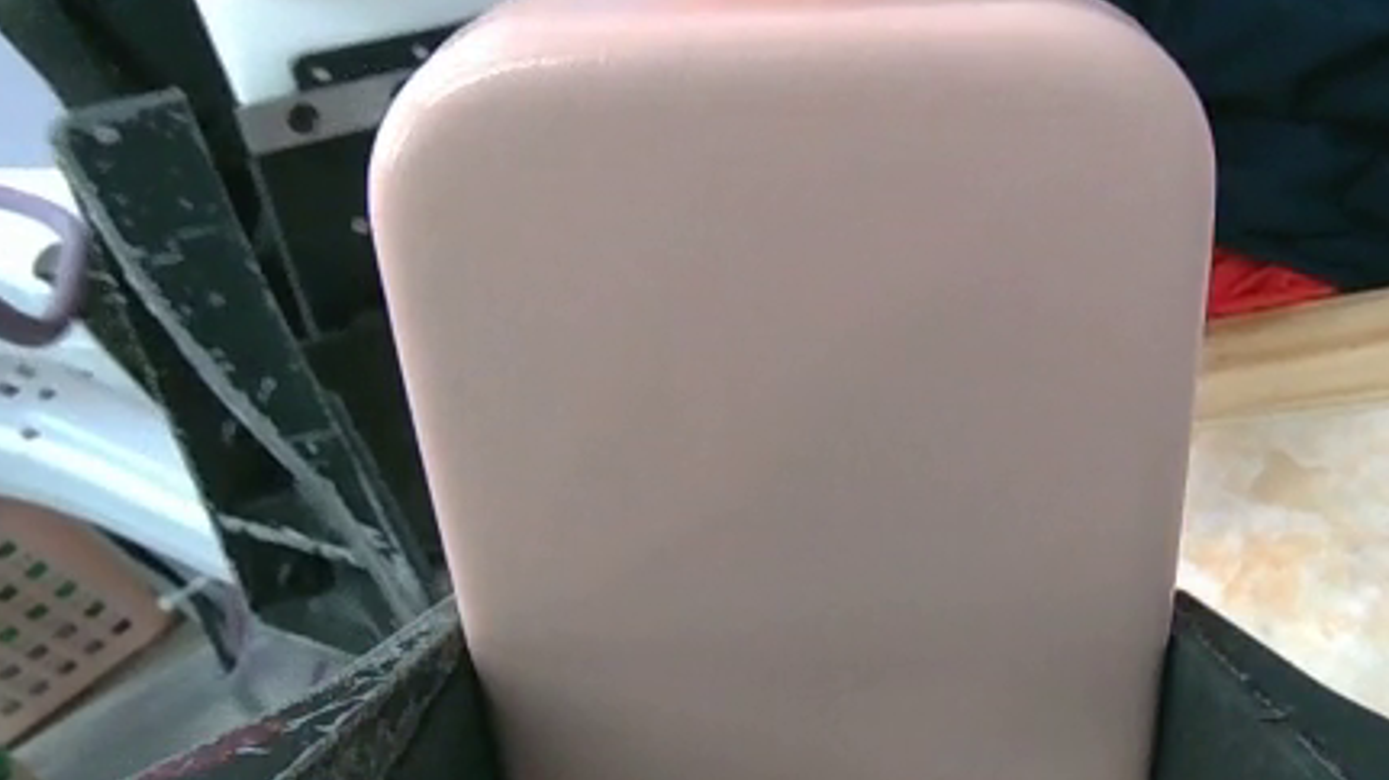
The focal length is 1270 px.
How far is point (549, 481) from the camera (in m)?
0.111
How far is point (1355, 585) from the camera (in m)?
0.477
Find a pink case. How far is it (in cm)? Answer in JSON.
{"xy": [797, 282], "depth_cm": 10.4}
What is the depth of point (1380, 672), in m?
0.448
